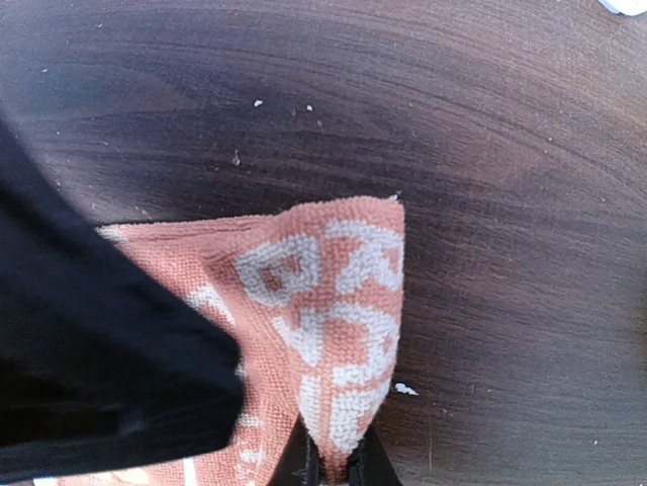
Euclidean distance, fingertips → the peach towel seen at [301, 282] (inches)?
1.9 inches.
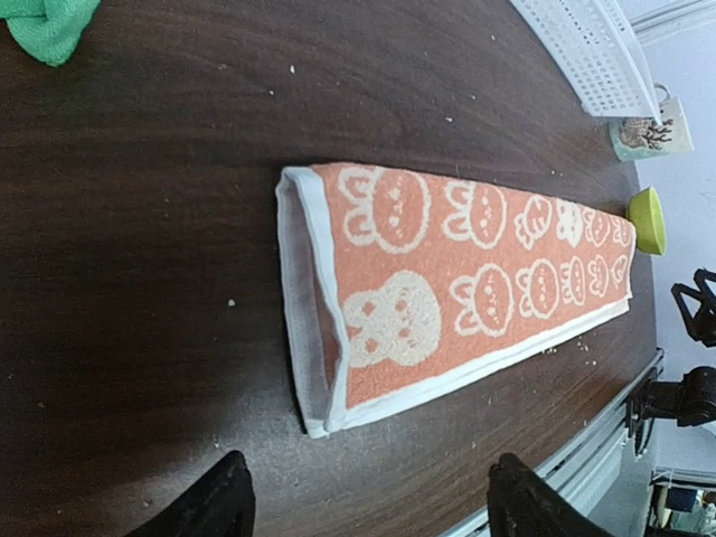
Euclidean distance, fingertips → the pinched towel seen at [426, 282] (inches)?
5.1 inches.
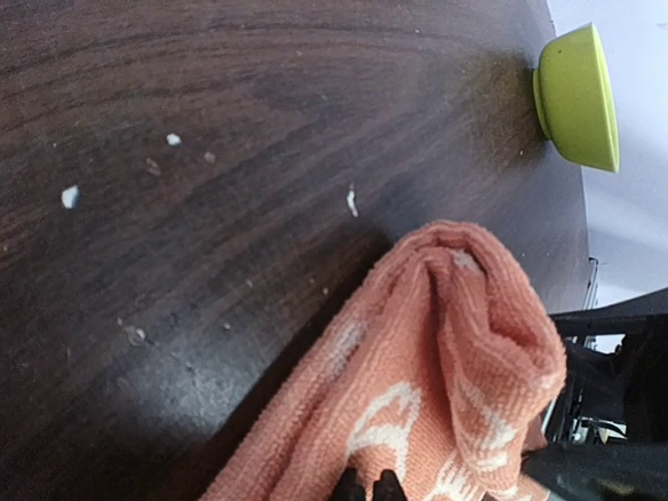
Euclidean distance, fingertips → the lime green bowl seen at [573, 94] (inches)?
9.4 inches.
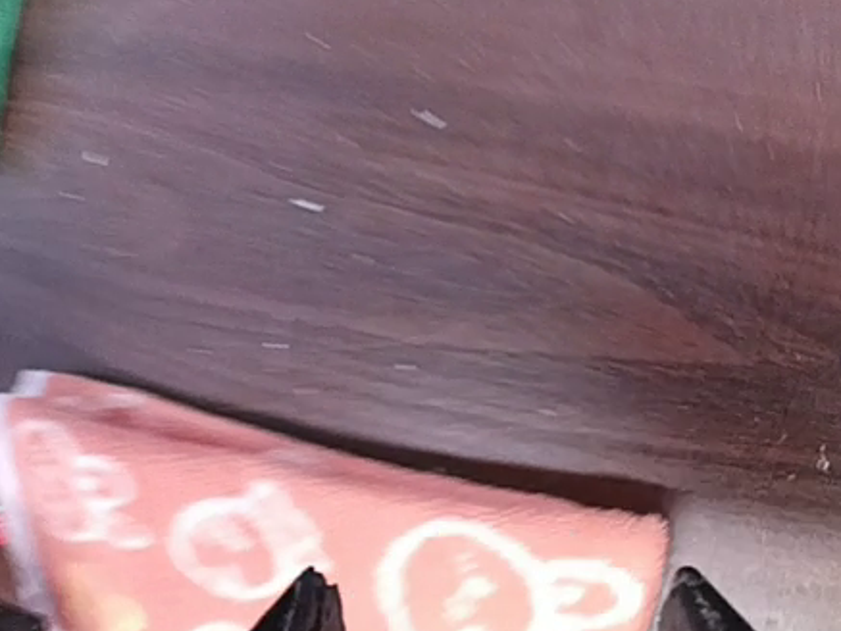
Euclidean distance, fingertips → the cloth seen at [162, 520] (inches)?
5.4 inches.
